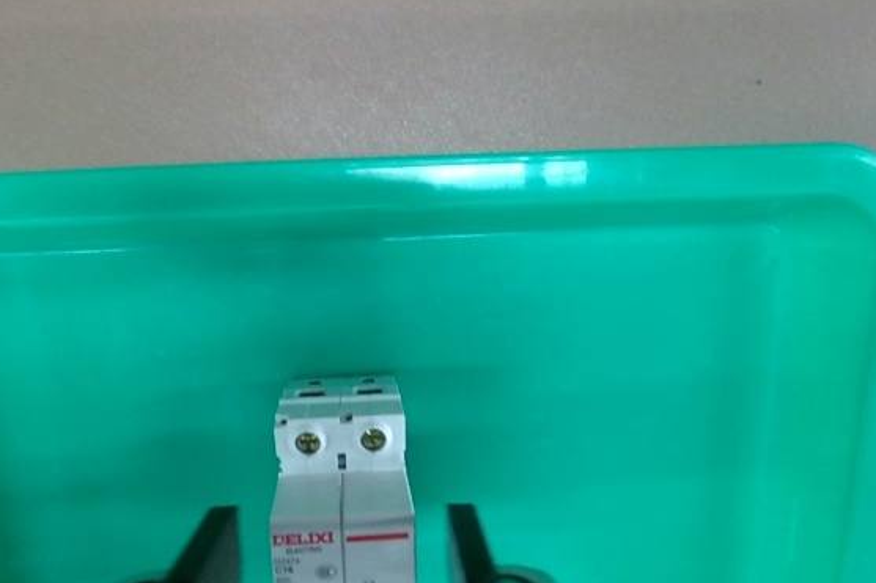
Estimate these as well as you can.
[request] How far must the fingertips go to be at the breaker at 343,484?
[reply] 14 millimetres.
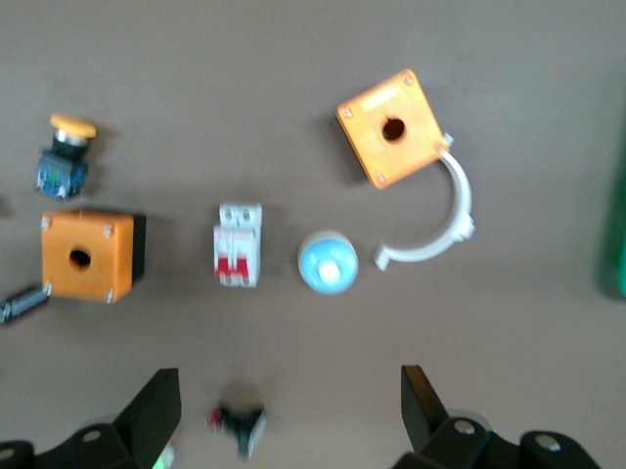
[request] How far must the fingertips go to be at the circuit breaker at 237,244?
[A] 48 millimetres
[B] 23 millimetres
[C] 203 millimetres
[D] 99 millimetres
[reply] C
